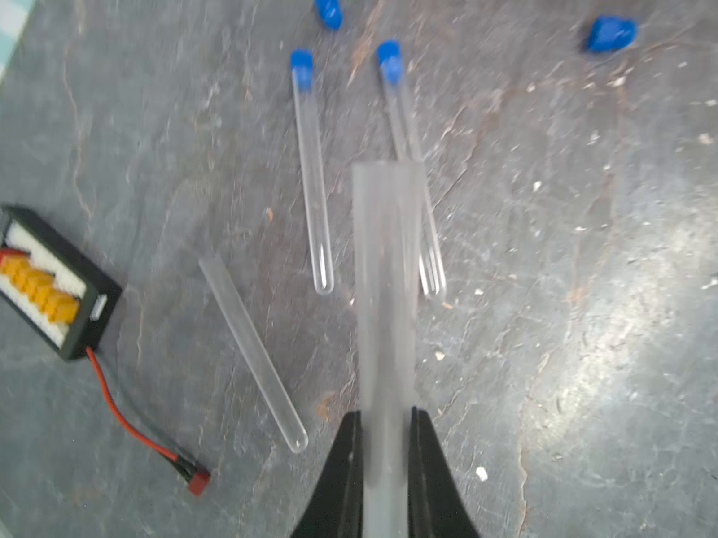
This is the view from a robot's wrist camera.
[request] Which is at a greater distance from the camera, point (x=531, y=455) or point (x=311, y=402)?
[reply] Point (x=311, y=402).
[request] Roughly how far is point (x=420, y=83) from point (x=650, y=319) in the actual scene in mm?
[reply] 195 mm.
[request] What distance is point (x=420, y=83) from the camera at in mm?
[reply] 199 mm.
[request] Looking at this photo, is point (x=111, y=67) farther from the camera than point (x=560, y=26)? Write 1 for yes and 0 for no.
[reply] 1
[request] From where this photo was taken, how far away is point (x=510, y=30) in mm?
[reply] 180 mm.
